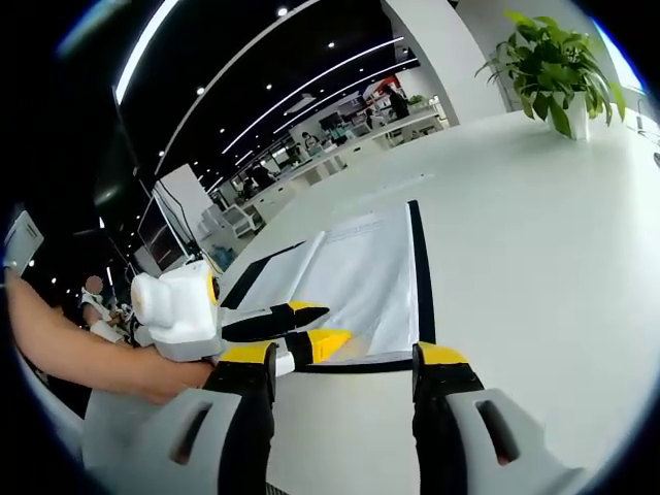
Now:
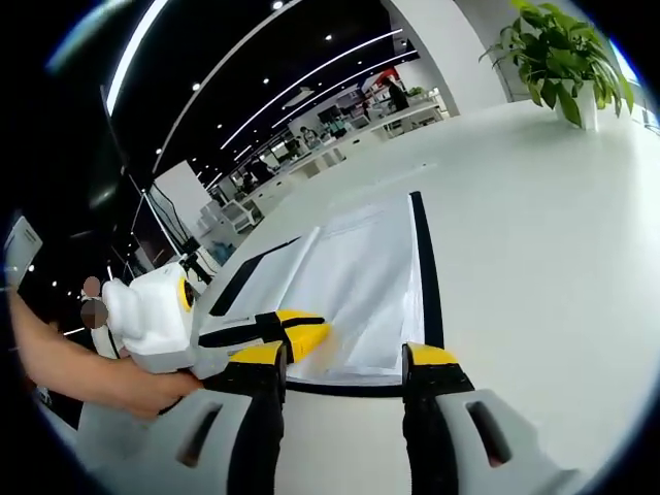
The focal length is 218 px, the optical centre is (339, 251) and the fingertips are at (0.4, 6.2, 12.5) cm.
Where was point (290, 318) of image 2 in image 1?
[302, 307]
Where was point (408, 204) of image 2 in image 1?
[406, 212]
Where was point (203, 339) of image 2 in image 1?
[225, 330]
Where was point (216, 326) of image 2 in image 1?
[235, 317]
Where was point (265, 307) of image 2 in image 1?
[276, 302]
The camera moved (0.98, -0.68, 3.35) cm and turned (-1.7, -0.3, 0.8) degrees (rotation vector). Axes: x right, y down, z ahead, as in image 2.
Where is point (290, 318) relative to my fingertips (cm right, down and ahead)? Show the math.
In image 1: (302, 307)
Lens distortion: too large to triangulate
Depth by eye ≈ 20.6 cm
Right of the camera ≈ -4.8 cm
Down from the camera ≈ 6.6 cm
From the fingertips = (right, down, depth) − fingertips = (-4.8, 6.6, 20.6) − (0.4, 6.2, 12.5) = (-5.2, 0.4, 8.1) cm
Between the fingers? no
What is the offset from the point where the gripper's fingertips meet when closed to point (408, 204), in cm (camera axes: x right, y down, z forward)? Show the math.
In image 1: (406, 212)
Lens distortion: small
Without the rotation = (406, 212) rotated by (1.7, 0.3, -0.8) degrees = (407, 204)
Disparity in x = 407 − 408 = -1 px, too small to triangulate
Depth by eye ≈ 32.5 cm
Right of the camera ≈ 11.0 cm
Down from the camera ≈ -7.4 cm
From the fingertips = (right, down, depth) − fingertips = (11.0, -7.4, 32.5) − (0.4, 6.2, 12.5) = (10.6, -13.6, 20.0) cm
Between the fingers? no
